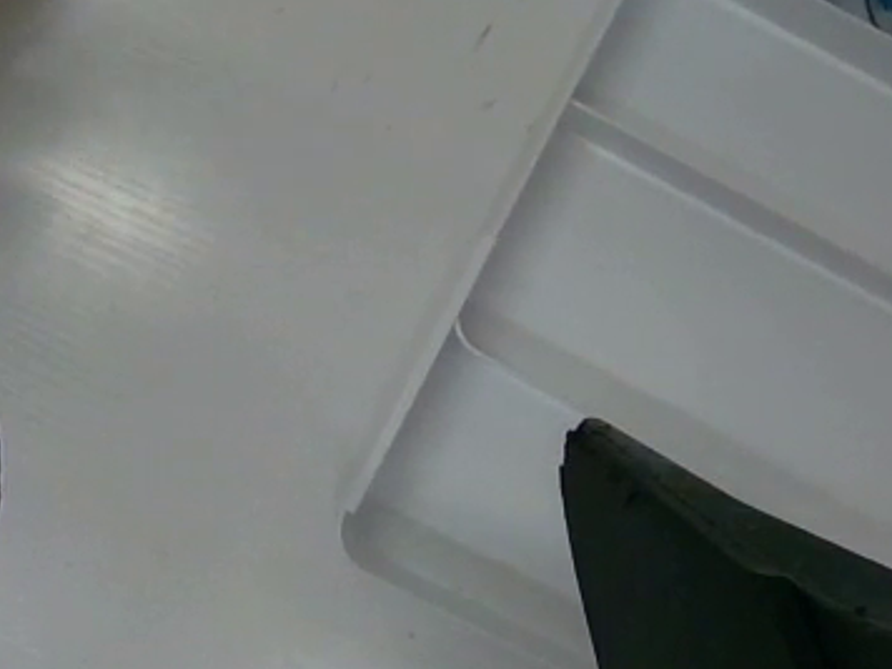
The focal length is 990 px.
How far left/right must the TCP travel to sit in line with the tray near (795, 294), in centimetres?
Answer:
right 20.2 centimetres
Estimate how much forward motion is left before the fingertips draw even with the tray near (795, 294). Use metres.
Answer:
0.185 metres
